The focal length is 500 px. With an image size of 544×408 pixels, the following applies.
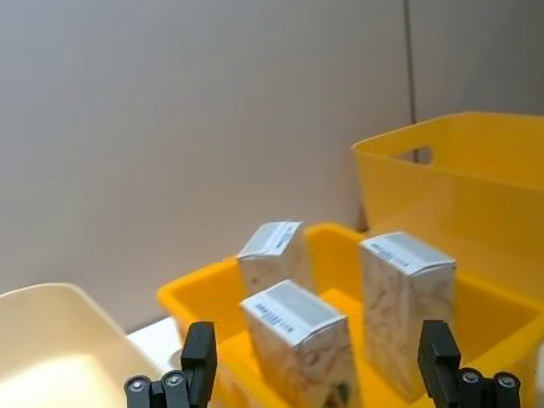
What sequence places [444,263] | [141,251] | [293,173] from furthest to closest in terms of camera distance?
[293,173] → [141,251] → [444,263]

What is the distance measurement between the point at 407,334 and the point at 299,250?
11.6 centimetres

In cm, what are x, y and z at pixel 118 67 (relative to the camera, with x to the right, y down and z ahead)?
(-12.9, -11.5, 43.5)

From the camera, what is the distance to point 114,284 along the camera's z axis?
1.549ft

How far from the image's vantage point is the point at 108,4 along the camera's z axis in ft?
1.38

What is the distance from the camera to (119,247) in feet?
1.53

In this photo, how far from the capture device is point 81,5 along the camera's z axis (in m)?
0.41

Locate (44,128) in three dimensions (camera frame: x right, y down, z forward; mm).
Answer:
(-183, -60, 414)

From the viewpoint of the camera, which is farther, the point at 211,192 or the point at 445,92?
the point at 445,92

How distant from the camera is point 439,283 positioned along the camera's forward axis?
29.6 centimetres

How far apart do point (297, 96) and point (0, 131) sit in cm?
27.9

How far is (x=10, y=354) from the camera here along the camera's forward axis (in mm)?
420

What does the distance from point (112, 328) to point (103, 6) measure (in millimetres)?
258

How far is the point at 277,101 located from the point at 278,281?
23.4cm

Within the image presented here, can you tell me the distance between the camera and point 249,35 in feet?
1.61

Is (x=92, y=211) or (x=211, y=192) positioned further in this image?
(x=211, y=192)

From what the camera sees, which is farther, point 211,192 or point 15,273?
point 211,192

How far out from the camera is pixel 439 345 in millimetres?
164

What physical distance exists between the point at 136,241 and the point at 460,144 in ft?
1.37

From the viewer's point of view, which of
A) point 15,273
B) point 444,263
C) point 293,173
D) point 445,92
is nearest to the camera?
point 444,263

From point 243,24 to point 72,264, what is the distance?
10.75 inches

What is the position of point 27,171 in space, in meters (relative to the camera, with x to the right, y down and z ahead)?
(-0.198, -0.026, 0.414)

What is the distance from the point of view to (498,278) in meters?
0.42
